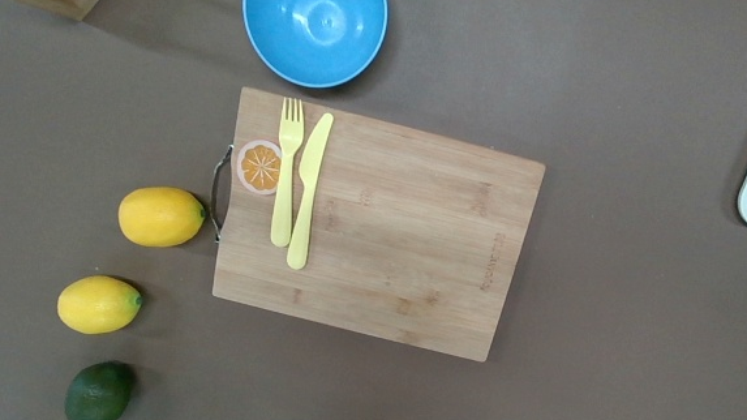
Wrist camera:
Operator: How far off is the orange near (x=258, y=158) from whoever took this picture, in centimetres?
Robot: ~53.9 centimetres
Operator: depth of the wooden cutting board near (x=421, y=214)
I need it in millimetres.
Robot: ~554 millimetres
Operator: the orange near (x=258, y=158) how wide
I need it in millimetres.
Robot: ~47 millimetres
